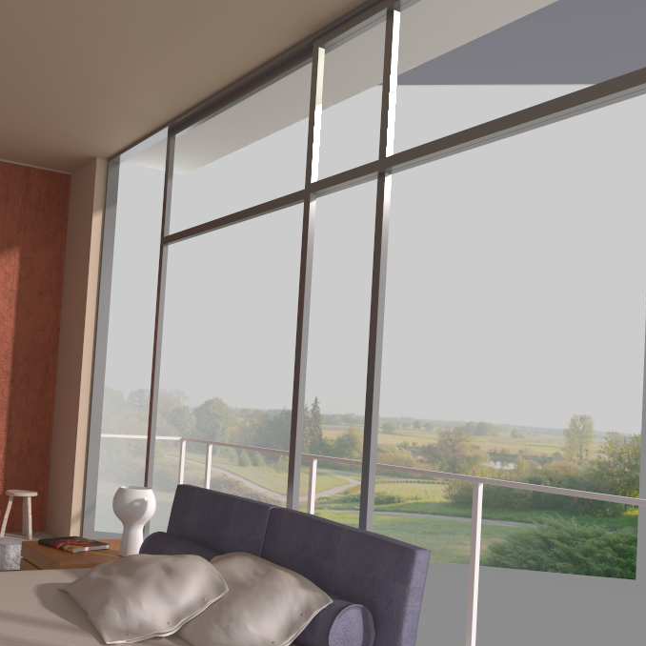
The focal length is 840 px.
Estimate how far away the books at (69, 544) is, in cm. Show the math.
Edge pixels: (39, 544), (109, 544)
Real size ≈ 36.4 cm
Size in pixels = 109 - 39 = 70 px
Distance from the camera = focal length · real size / size in pixels = 840 · 36.4 / 70 = 436.8 cm
